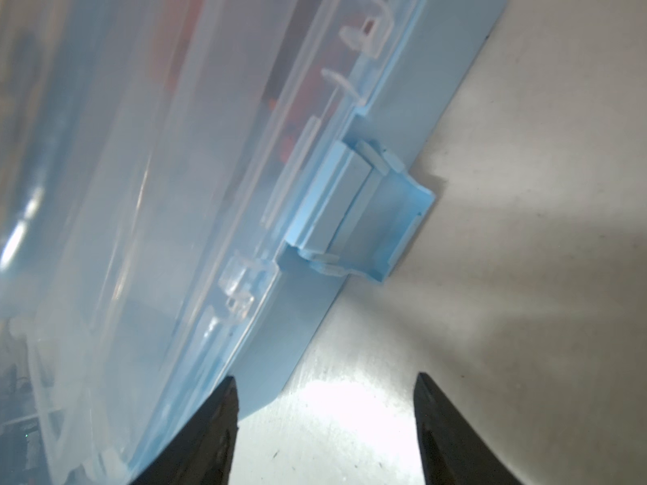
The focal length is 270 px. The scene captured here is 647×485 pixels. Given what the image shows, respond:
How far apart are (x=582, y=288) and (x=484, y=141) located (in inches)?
2.57

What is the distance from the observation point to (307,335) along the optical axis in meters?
0.150

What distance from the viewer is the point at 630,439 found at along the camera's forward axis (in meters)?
0.092

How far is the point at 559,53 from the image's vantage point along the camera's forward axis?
4.48 inches

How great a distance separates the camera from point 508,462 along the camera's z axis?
0.349ft

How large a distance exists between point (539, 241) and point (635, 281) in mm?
28

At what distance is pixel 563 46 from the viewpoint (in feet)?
0.372

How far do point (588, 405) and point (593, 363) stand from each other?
0.53 inches

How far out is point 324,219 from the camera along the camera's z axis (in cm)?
10.3

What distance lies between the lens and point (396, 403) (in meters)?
0.129

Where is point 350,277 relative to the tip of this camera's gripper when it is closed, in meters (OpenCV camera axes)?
(0.017, -0.032, 0.053)

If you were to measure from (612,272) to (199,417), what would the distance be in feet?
0.467

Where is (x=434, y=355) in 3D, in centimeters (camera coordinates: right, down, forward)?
(4.9, 4.7, 12.4)

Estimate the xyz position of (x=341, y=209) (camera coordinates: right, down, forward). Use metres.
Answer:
(0.007, -0.012, 0.106)

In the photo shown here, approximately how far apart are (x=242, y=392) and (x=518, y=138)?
16.7 cm

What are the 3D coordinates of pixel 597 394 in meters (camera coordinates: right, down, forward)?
(0.094, 0.049, 0.097)

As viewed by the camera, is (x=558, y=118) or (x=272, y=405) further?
(x=272, y=405)

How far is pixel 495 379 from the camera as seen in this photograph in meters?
0.112

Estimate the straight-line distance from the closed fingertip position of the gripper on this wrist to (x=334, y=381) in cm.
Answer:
5.4

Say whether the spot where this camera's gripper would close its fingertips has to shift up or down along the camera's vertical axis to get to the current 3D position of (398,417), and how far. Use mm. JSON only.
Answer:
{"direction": "down", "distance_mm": 26}

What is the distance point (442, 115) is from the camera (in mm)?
133

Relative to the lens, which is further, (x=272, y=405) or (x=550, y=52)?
(x=272, y=405)

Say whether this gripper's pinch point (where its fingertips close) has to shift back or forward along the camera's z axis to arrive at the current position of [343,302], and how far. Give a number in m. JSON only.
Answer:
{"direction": "forward", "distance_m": 0.053}

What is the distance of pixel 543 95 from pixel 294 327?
0.476 feet

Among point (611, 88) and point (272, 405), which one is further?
point (272, 405)
